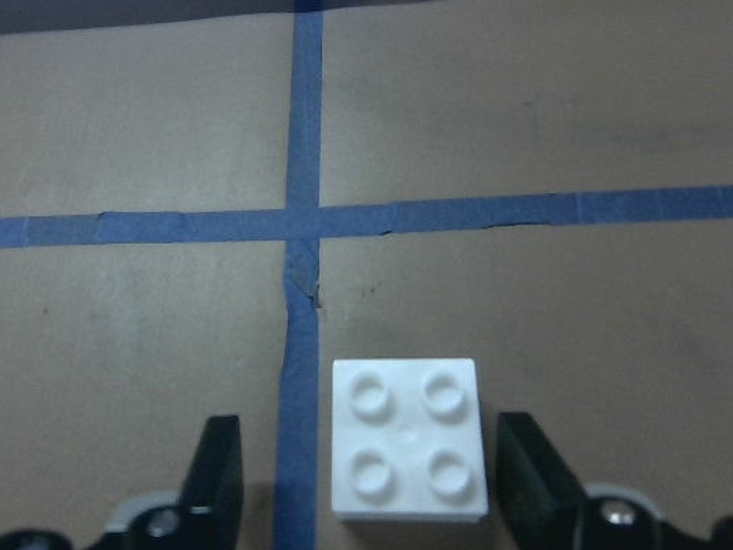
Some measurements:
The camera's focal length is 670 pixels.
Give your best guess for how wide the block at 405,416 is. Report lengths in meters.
The block at 405,416: about 0.031 m.
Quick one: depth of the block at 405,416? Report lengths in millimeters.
About 144 mm.
